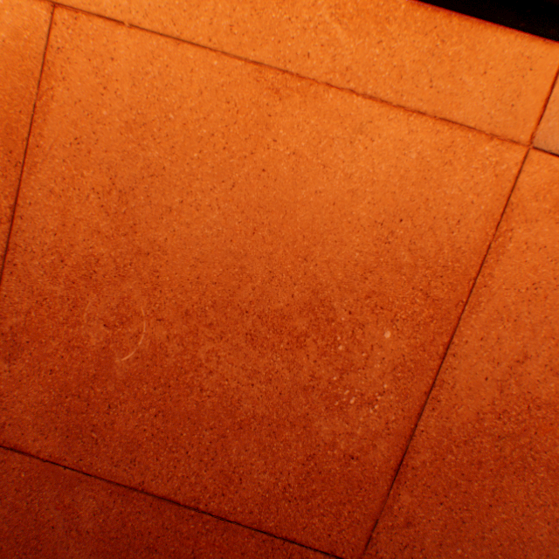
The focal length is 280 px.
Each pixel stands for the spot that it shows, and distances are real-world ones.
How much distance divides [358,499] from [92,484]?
960 millimetres

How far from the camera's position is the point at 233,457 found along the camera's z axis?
0.98 meters

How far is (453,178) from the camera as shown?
842 millimetres

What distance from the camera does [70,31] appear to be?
856mm

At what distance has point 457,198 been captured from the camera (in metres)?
0.85

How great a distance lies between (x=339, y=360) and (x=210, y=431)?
0.51 m

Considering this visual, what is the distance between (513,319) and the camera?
0.88 meters

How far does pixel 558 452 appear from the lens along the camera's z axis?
915 mm

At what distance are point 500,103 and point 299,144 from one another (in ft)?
1.95

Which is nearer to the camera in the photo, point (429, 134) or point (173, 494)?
point (429, 134)

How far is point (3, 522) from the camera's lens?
3.48 feet

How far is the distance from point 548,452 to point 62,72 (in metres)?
1.97

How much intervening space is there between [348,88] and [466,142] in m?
0.38

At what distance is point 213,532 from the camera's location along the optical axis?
1015mm

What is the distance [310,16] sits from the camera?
0.81 m

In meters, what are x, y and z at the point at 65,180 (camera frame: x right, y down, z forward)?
(-0.69, -0.32, 0.91)

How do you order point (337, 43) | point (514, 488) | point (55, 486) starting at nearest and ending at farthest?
1. point (337, 43)
2. point (514, 488)
3. point (55, 486)

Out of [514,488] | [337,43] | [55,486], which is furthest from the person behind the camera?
[55,486]

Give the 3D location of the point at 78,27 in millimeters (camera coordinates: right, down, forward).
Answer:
(-614, -769, 853)

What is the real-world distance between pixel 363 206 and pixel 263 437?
0.84m

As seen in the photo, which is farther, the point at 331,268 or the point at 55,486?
the point at 55,486

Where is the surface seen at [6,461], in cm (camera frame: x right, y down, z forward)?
(-101, 67, 103)
